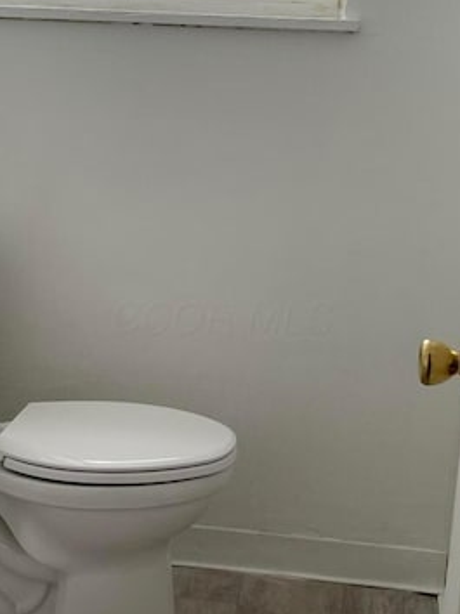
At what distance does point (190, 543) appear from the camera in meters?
2.59

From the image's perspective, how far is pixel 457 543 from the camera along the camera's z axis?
1227 millimetres

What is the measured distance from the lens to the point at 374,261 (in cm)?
239

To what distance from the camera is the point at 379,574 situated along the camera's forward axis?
101 inches

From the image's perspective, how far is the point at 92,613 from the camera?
2.14 m

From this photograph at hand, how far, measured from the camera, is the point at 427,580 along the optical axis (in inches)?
99.8

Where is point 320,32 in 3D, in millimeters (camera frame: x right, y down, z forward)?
(185, -564, 2283)

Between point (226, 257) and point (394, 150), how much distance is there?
1.40 ft

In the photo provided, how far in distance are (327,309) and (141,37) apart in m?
0.70

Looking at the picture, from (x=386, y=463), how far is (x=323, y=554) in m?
0.26

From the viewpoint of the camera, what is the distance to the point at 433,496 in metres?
2.50

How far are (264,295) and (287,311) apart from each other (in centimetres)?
6

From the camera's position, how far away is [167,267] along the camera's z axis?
2.45m

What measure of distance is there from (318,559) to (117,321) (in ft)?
2.37

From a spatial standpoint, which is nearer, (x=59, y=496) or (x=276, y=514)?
(x=59, y=496)

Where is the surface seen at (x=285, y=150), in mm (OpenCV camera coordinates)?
(118, -333, 2354)

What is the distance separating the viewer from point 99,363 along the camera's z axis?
251 centimetres

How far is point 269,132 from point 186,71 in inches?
8.5

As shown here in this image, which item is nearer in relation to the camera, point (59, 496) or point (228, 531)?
point (59, 496)

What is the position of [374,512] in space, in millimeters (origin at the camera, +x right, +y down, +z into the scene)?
(329, 470, 2529)
